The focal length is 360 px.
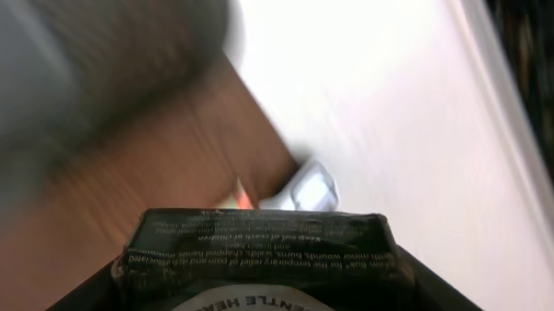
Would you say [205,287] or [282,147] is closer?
[205,287]

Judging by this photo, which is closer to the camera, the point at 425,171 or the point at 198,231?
the point at 198,231

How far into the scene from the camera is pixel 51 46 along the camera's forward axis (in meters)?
0.388

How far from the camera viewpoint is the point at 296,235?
7.7 cm

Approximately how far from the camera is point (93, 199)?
17.38 inches

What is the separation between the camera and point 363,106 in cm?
57.0

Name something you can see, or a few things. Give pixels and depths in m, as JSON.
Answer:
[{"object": "white barcode scanner", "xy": [312, 187], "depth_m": 0.631}, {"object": "dark green box", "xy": [255, 256], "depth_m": 0.072}]

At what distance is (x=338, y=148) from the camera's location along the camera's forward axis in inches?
26.12

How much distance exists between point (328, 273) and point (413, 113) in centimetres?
51.1

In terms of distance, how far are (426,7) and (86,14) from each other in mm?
434

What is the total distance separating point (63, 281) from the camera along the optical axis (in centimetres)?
40.7

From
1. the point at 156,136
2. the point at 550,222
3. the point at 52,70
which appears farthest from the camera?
the point at 550,222

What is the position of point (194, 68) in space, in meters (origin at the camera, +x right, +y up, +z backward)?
(-0.136, 0.144, -0.577)

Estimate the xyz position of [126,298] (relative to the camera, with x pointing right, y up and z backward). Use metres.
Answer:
(-0.031, -0.029, -0.072)

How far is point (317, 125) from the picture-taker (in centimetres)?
64.6

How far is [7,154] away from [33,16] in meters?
0.156

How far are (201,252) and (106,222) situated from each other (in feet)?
1.424

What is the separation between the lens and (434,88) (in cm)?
49.3
